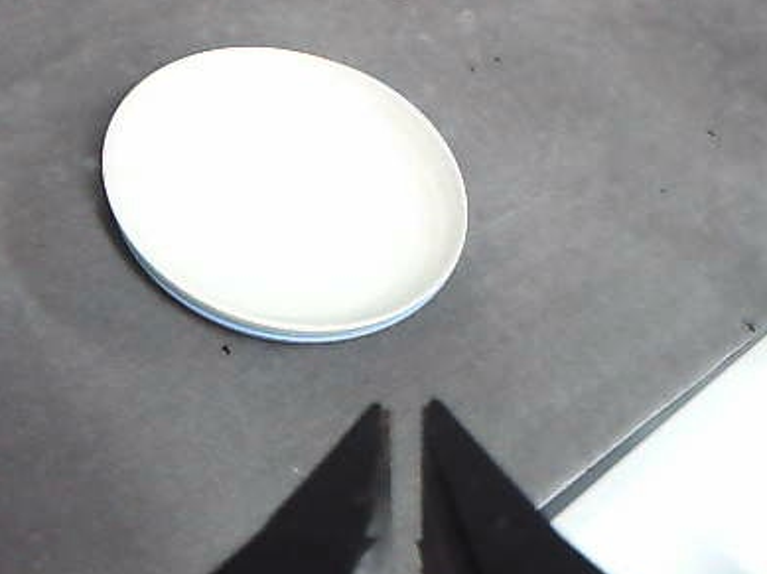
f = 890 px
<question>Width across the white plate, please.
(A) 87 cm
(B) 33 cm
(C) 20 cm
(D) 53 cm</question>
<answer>C</answer>
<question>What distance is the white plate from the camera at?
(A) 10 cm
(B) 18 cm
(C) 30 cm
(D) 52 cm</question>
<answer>D</answer>
